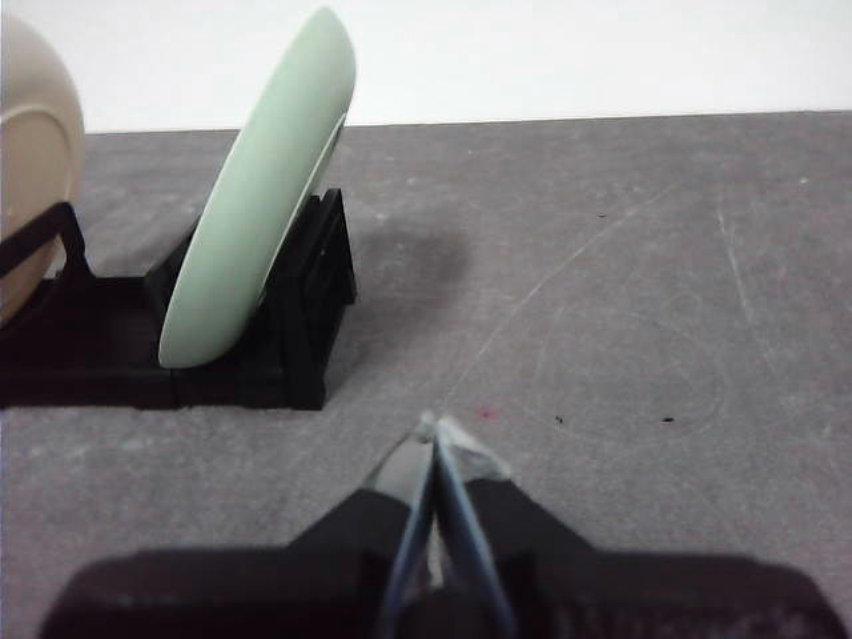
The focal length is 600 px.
At what distance from the camera does the pale green plate appear? Measure in inches.
Answer: Around 9.1 in
Sanity check: how long is the pale green plate really? Measure in inches.
Answer: Around 6.7 in
